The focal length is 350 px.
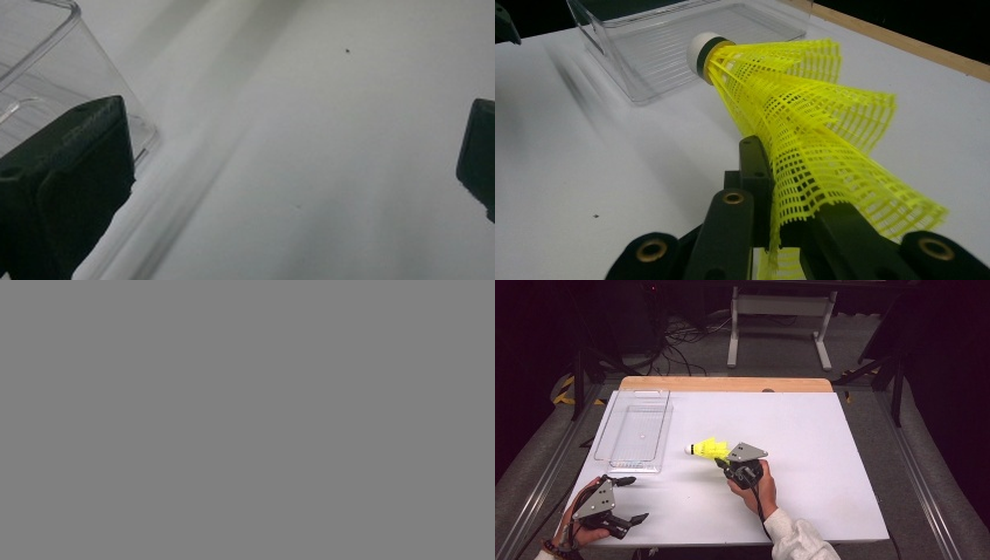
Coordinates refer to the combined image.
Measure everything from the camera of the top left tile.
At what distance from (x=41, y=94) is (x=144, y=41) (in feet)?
0.424

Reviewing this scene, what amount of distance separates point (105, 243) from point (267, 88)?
0.358ft

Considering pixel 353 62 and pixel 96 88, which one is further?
pixel 353 62

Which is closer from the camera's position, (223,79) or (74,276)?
(74,276)

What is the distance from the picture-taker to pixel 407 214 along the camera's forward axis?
13.6 centimetres

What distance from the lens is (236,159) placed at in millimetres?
169

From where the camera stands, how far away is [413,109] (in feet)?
0.534

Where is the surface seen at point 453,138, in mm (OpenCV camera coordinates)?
(91, -1, 149)

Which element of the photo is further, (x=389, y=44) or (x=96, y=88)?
(x=389, y=44)

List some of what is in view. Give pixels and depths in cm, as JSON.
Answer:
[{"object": "container", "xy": [24, 70], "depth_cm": 11.6}]

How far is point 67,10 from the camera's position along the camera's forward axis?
13.0 cm

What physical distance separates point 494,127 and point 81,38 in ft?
0.431

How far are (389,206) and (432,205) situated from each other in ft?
0.055

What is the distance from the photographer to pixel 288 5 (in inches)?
9.09

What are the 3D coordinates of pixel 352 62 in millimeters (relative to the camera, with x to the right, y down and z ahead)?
(58, -43, 189)

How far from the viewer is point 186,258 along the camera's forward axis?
14.7cm

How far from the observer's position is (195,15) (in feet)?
0.812

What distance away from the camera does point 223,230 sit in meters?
0.150
